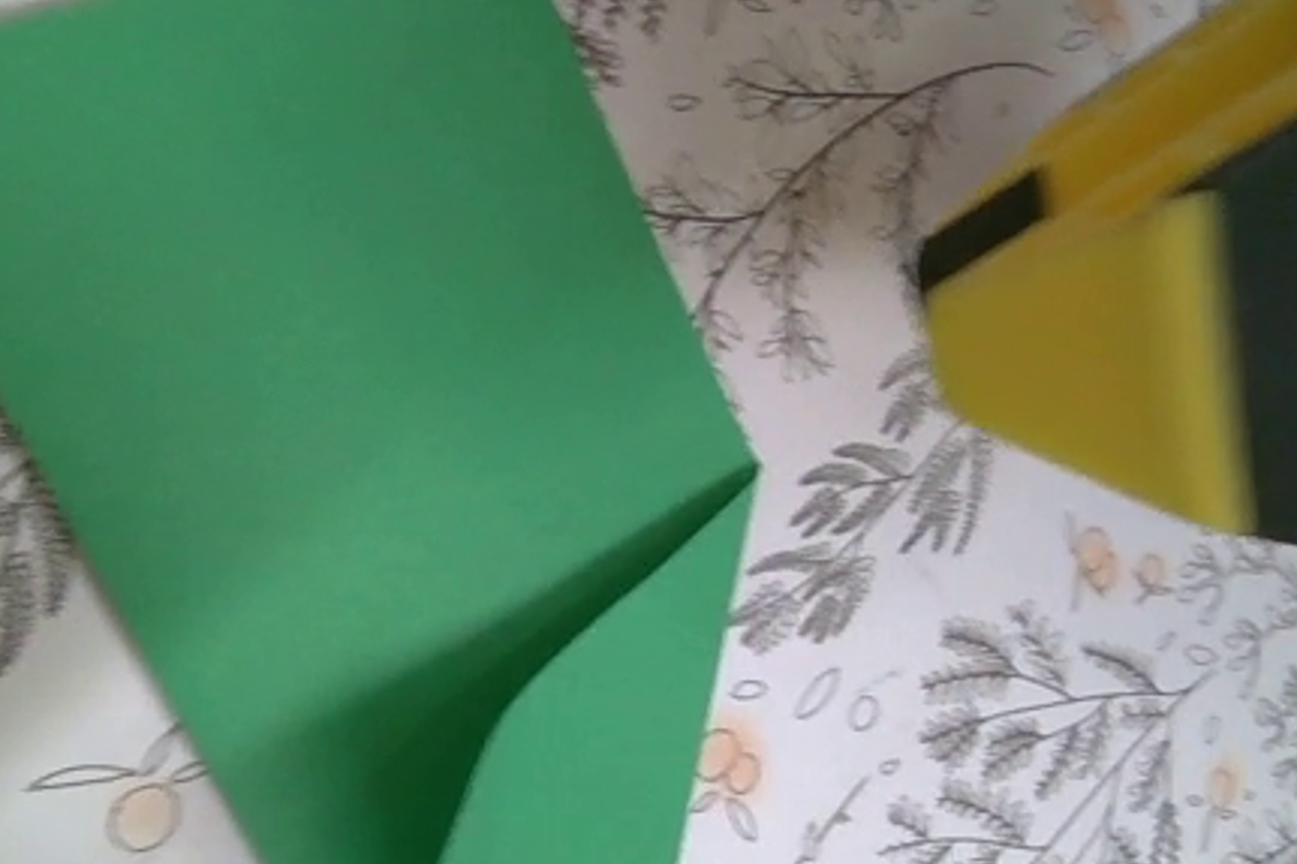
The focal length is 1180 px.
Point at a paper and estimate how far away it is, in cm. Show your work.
Position in the image: (326, 404)
Endpoints: (79, 541), (643, 217)
Size in pixels = √((643 - 79)² + (541 - 217)²) = 650 px
Physical size ≈ 9.5 cm
Distance from the camera = focal length × physical size / size in pixels = 1180 × 9.5 / 650 = 17.2 cm
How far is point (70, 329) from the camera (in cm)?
14.1
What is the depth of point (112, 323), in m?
0.144
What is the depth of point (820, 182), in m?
0.203
